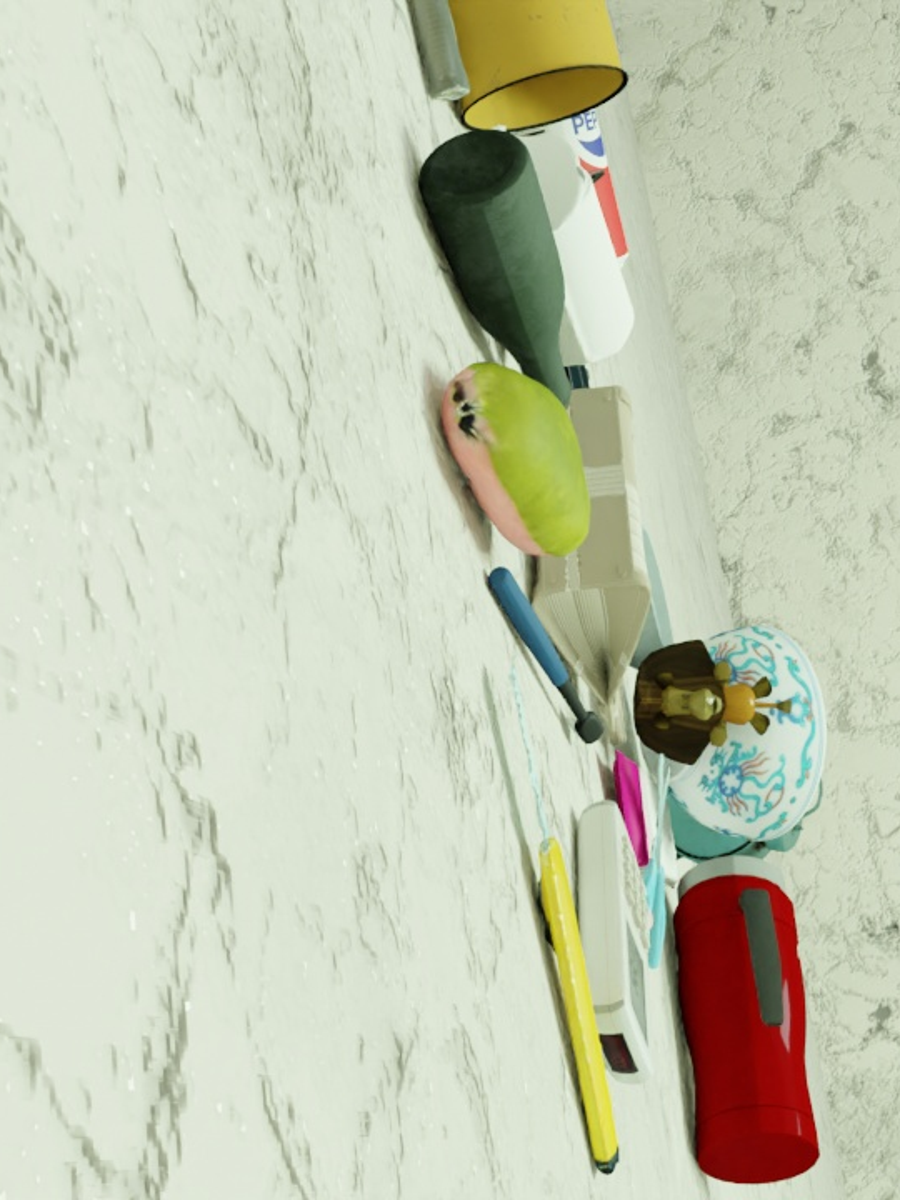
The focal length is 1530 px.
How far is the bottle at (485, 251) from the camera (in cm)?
78.6
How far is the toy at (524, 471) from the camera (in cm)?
68.9
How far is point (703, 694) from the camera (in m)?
0.90
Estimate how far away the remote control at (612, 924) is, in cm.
74.4
